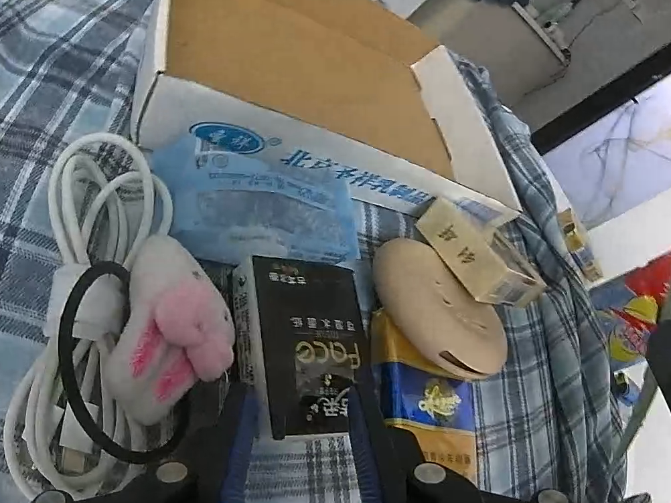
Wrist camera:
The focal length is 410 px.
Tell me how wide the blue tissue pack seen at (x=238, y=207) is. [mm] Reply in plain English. A gripper closing on the blue tissue pack seen at (x=238, y=207) needs an opening of about 38 mm.
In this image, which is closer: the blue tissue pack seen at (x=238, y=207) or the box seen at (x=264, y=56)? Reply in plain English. Of the blue tissue pack seen at (x=238, y=207) and the box seen at (x=264, y=56), the one in front from the camera's view is the blue tissue pack.
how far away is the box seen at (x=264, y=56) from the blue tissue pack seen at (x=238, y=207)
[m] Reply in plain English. As the crow flies, the blue tissue pack seen at (x=238, y=207) to the box seen at (x=264, y=56) is 0.14 m.
